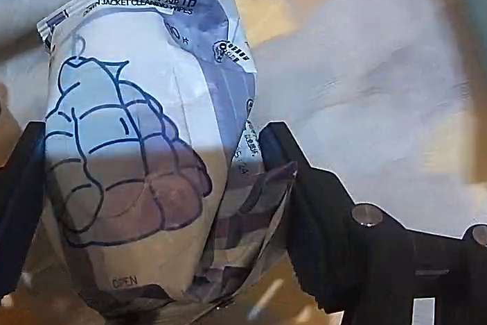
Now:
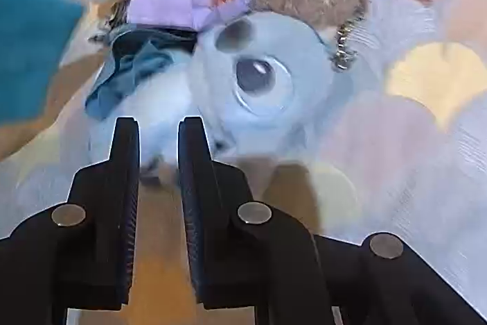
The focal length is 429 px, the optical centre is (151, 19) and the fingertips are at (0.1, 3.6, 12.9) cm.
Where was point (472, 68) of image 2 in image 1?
[277, 14]
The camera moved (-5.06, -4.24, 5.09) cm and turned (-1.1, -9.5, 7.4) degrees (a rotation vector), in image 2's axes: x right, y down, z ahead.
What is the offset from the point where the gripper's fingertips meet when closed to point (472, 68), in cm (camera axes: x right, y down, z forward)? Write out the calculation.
Match in image 1: (277, 14)
Lens distortion: too large to triangulate
Depth by eye ≈ 16.4 cm
Right of the camera ≈ 15.6 cm
Down from the camera ≈ 2.4 cm
Offset = (right, down, depth) - fingertips = (15.6, 2.4, 16.4) - (0.1, 3.6, 12.9) = (15.5, -1.2, 3.5) cm
If I closed now, would that point be between the fingertips? no
